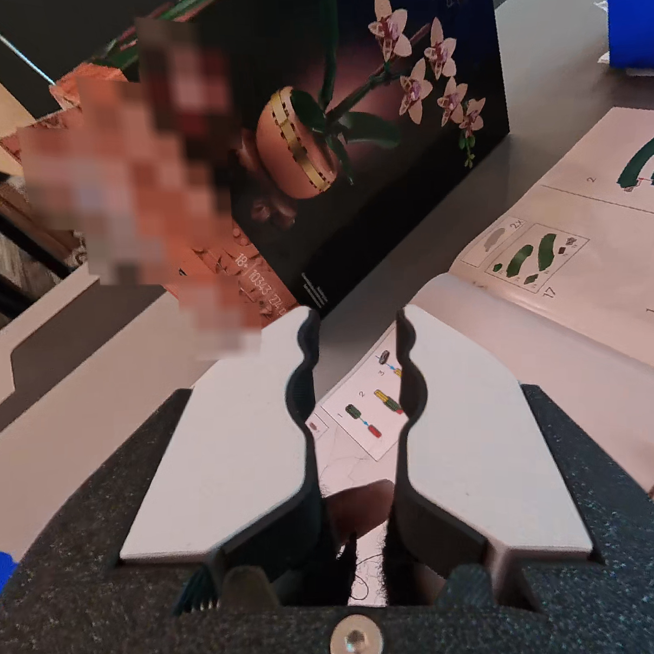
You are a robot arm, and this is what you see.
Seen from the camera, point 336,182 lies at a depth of 287 millimeters.
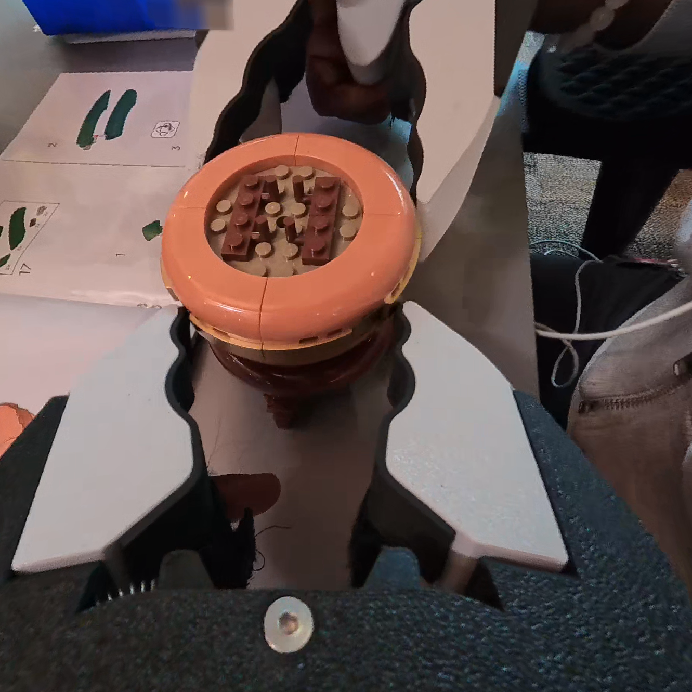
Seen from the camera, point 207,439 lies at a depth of 165 millimeters.
